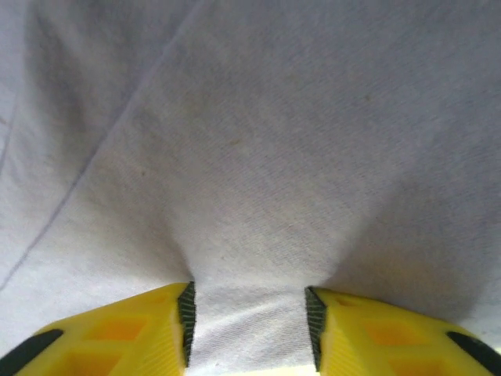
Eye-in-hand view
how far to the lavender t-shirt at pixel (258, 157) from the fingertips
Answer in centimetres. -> ~4.9 centimeters.
